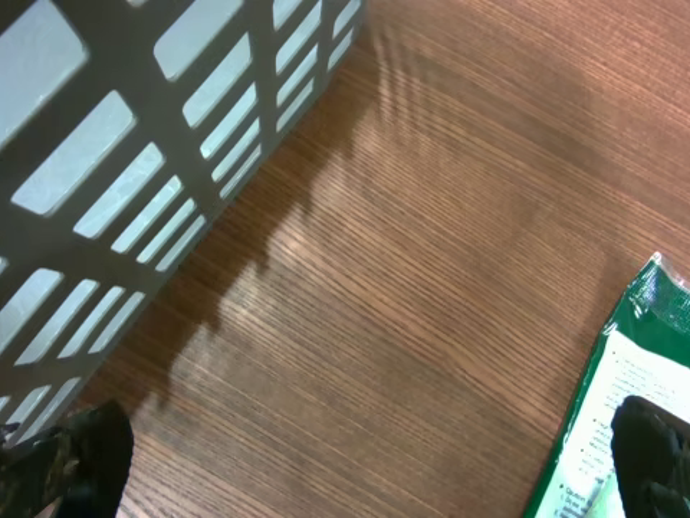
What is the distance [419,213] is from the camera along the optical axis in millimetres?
241

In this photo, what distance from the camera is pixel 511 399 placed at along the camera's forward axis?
0.221 metres

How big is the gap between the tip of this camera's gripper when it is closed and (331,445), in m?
0.131

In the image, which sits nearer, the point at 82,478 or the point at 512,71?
the point at 82,478

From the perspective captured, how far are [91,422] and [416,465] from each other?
0.540 ft

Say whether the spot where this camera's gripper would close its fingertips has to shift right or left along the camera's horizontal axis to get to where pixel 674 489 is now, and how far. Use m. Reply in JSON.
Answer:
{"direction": "right", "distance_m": 0.047}

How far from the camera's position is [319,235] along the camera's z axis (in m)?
0.237

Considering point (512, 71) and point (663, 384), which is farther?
point (512, 71)

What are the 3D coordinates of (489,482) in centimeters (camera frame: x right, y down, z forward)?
(6.8, 10.4, 21.3)

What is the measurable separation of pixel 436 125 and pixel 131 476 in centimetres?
22.6

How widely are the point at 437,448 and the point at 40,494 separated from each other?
0.177 metres

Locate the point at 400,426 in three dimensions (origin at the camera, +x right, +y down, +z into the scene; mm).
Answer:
(26, 79, 218)

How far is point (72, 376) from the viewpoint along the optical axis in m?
0.165

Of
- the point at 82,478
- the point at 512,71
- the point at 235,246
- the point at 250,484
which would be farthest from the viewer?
the point at 512,71

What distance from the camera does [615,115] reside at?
25.8 centimetres

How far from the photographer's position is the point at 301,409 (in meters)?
0.218

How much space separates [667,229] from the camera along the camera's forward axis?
24.3 cm

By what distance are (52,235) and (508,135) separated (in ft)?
0.734

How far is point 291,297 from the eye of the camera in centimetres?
23.0

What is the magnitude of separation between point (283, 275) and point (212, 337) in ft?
0.145

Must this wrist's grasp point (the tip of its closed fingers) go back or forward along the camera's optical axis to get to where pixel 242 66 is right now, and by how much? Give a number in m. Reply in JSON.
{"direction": "forward", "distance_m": 0.033}

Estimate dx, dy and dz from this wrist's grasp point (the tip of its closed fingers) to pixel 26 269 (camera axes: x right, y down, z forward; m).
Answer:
(-0.070, -0.032, 0.004)

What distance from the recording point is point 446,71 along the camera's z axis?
260 millimetres

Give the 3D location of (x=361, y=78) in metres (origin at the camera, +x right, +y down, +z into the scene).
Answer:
(0.009, -0.100, 0.258)

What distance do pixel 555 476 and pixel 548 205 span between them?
0.443ft

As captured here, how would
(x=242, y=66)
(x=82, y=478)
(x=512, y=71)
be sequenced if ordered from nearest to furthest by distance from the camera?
(x=82, y=478) < (x=242, y=66) < (x=512, y=71)

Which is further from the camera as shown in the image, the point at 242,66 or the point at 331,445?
the point at 331,445
